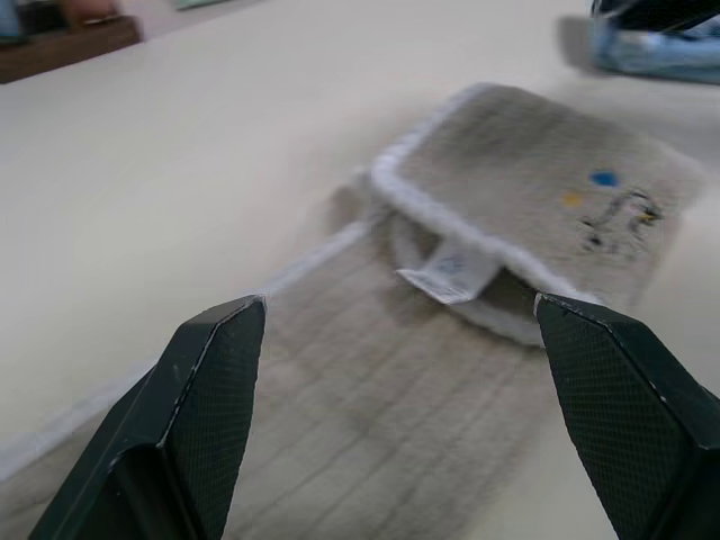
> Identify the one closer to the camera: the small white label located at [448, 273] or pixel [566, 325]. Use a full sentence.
Of pixel [566, 325] and the small white label located at [448, 273], the one nearer the lens is pixel [566, 325].
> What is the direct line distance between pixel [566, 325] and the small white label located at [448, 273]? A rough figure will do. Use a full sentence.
Taking depth into account, pixel [566, 325] and the small white label located at [448, 273] are 9 centimetres apart.
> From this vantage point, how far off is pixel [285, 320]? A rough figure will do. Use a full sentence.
From the lens, pixel [285, 320] is about 17 centimetres away.
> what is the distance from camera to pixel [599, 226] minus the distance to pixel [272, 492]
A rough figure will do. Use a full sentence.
Along the optical axis, pixel [599, 226] is offset behind pixel [272, 492] by 5 centimetres.
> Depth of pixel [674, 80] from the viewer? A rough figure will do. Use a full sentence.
The picture puts pixel [674, 80] at a depth of 32 centimetres.
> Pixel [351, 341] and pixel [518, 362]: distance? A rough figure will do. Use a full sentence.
The real-world distance between pixel [351, 341] and pixel [518, 362] is approximately 6 centimetres.
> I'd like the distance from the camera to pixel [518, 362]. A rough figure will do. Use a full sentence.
In camera coordinates, pixel [518, 362] has a depth of 15 centimetres.
